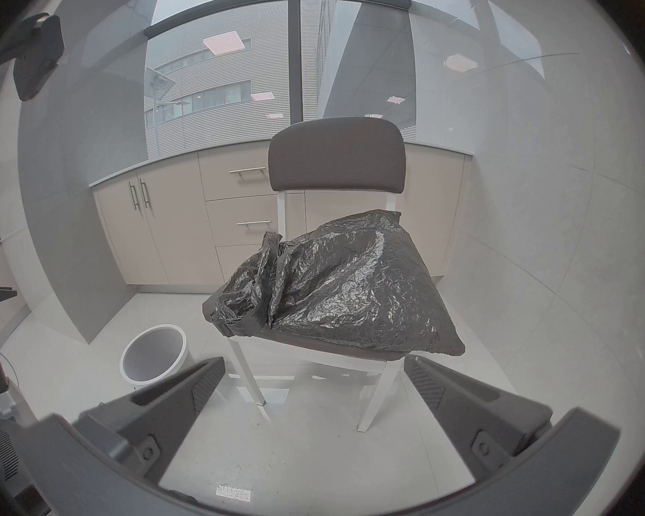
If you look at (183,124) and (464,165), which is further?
(183,124)

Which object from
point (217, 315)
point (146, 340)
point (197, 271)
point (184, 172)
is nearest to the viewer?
point (217, 315)

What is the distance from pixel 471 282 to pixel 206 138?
73.11 inches

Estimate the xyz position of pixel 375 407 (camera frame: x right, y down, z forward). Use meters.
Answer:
(0.123, 0.328, 0.346)

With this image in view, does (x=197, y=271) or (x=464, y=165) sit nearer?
(x=464, y=165)

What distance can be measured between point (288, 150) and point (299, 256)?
37.4cm

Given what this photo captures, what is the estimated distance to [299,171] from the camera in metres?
0.51

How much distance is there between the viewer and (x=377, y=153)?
45.1 cm

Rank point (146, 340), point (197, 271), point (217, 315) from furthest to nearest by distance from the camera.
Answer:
point (197, 271) > point (146, 340) > point (217, 315)

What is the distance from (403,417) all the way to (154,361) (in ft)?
2.82

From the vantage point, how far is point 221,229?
0.81m

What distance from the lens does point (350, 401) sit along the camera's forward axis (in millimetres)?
532

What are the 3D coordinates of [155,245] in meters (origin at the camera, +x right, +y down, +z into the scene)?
(-0.891, -0.078, 0.799)

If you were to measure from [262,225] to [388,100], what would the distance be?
1.18 meters

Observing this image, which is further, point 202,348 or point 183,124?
point 183,124

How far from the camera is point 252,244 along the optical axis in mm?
850

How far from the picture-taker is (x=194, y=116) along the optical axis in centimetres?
99.1

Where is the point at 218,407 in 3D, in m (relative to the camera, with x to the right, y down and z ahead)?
(-0.342, 0.499, 0.474)

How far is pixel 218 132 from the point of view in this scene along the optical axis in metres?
1.08

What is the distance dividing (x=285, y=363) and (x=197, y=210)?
0.77 m

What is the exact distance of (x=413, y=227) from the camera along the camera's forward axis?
86.3 cm

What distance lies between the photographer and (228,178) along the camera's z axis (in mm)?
709

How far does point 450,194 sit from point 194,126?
5.456ft
